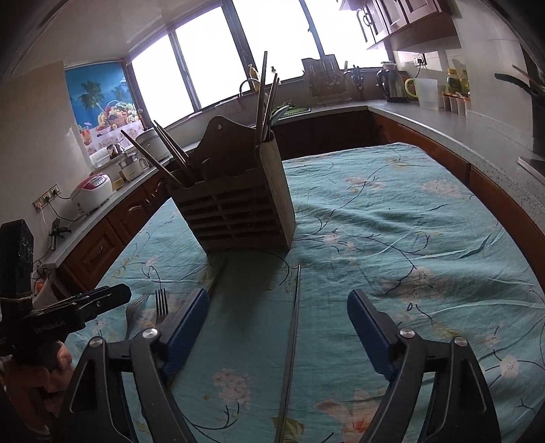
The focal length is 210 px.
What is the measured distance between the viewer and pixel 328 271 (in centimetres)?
21.0

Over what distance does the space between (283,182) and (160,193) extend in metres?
1.219

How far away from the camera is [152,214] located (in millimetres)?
1114

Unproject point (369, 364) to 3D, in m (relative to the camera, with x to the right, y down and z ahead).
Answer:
(0.069, 0.098, 0.123)

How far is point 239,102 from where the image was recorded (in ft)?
4.587

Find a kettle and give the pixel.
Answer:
(391,85)

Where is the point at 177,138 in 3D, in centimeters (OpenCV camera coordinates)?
(-92.1, -88.4, 165.4)

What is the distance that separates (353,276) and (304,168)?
1.018 ft

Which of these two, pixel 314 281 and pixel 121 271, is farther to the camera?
pixel 121 271

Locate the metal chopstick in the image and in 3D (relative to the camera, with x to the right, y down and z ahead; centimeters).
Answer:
[294, 320], at (1.6, 7.8, 17.6)

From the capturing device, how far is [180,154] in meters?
0.259

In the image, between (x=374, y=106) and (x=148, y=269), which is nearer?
(x=148, y=269)

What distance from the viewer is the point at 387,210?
25.1 centimetres

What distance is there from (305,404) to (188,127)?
78.53 inches

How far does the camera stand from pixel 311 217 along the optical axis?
29.4 centimetres

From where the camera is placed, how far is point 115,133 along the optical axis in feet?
4.283

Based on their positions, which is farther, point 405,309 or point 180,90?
point 180,90

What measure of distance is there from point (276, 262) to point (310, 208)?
0.107 metres

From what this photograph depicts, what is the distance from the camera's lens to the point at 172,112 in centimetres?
160.5
